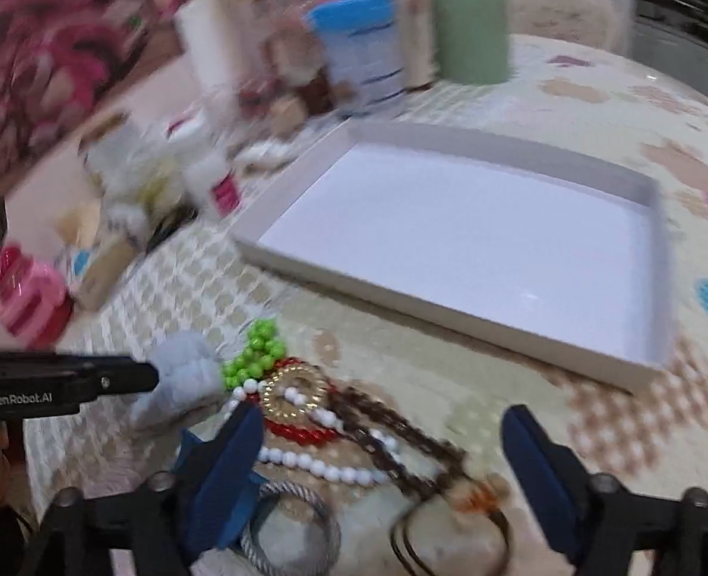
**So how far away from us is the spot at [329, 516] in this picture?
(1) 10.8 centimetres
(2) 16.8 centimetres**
2

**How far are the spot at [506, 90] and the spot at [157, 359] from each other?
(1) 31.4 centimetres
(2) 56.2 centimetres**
2

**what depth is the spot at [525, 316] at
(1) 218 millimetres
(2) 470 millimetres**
1

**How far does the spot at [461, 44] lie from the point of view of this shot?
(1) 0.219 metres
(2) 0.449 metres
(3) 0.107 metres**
2

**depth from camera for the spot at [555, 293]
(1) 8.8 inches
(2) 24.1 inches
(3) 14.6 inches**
1

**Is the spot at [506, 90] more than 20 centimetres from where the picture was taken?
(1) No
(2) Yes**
2

